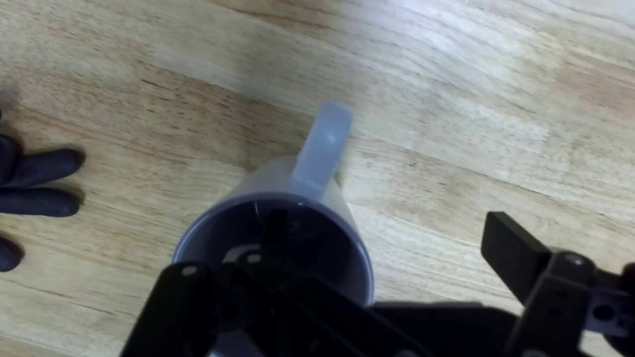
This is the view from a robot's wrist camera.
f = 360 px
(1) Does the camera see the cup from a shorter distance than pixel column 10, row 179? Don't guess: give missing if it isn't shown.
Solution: Yes.
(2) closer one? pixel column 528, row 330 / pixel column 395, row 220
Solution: Pixel column 528, row 330.
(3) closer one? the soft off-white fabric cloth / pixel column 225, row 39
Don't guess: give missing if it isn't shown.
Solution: missing
